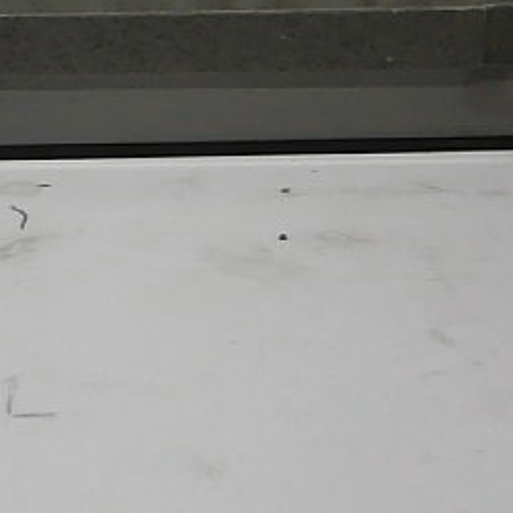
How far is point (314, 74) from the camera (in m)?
0.636
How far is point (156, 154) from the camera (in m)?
0.669
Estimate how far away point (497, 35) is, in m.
0.623
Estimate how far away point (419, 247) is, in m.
0.535
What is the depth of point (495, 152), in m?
0.659
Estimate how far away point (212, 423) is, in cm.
39.8
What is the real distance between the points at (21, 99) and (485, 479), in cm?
40.4
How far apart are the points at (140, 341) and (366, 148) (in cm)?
26.8
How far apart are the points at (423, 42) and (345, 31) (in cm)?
4.8
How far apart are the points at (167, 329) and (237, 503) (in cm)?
12.6
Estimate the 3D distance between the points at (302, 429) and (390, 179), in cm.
26.7
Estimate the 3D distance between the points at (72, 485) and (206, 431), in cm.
5.8
